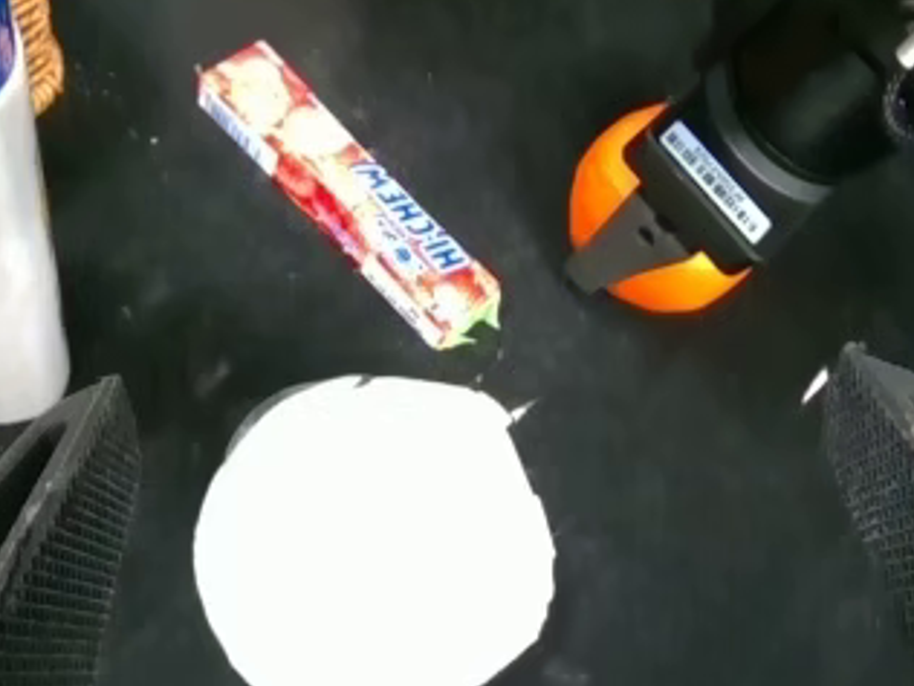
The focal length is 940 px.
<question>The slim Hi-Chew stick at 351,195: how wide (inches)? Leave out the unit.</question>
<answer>1.2</answer>
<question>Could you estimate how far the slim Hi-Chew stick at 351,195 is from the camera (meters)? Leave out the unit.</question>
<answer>0.320</answer>
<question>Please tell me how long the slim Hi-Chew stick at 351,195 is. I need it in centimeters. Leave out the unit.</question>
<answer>13.0</answer>
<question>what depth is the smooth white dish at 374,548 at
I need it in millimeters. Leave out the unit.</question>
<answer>269</answer>
